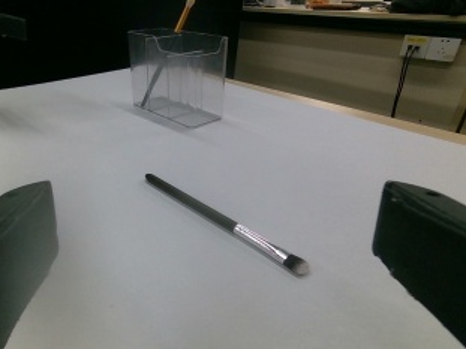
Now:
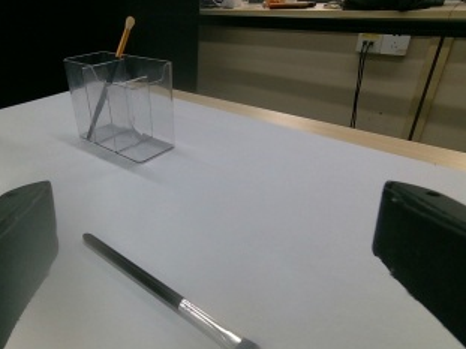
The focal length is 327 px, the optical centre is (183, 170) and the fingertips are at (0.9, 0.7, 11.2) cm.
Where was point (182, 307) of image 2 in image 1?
[236, 230]
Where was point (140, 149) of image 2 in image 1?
[190, 117]
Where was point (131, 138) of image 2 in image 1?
[181, 109]
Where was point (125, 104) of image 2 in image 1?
[179, 75]
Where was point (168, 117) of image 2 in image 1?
[218, 90]
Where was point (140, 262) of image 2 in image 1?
[197, 197]
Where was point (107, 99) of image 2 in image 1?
[165, 68]
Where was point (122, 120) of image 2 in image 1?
[174, 93]
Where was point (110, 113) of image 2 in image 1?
[164, 85]
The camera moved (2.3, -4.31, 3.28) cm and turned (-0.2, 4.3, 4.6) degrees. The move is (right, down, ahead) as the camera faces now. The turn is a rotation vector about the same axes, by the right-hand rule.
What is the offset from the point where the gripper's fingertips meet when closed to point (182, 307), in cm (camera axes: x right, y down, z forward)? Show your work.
Same point in image 1: (236, 230)
Lens distortion: small
Without the rotation = (236, 230) rotated by (0.2, -4.3, -4.6) degrees = (216, 225)
Parallax in y = 225 - 307 = -82 px
Pixels from centre = 225 - 170 = 55 px
Depth = (focal length * move down - pixels from centre * move ahead) / parallax = (327 * (-4.31) - 55 * 3.28) / (-82) = (-1409.37 - 180.4) / (-82) = -1589.77 / (-82) = 19.4 cm
Right of the camera = (x - centre x) * depth / focal length = (182 - 183) * 19.4 / 327 = -0.1 cm
Down from the camera = (y - centre y) * depth / focal length = (307 - 170) * 19.4 / 327 = 8.1 cm
Offset = (right, down, depth) - fingertips = (-0.1, 8.1, 19.4) - (0.9, 0.7, 11.2) = (-1.0, 7.4, 8.2) cm
Would the fingertips close on that exact spot? no
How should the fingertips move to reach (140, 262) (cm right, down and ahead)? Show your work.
Same point in image 1: (197, 197)
Lens distortion: small
Without the rotation = (197, 197) rotated by (0.2, -4.3, -4.6) degrees = (175, 196)
Parallax in y = 196 - 262 = -66 px
Pixels from centre = 196 - 170 = 26 px
Depth = (focal length * move down - pixels from centre * move ahead) / parallax = (327 * (-4.31) - 26 * 3.28) / (-66) = (-1409.37 - 85.28) / (-66) = -1494.65 / (-66) = 22.6 cm
Right of the camera = (x - centre x) * depth / focal length = (140 - 183) * 22.6 / 327 = -3.0 cm
Down from the camera = (y - centre y) * depth / focal length = (262 - 170) * 22.6 / 327 = 6.4 cm
Offset = (right, down, depth) - fingertips = (-3.0, 6.4, 22.6) - (0.9, 0.7, 11.2) = (-3.9, 5.7, 11.4) cm
Would the fingertips close on that exact spot? no
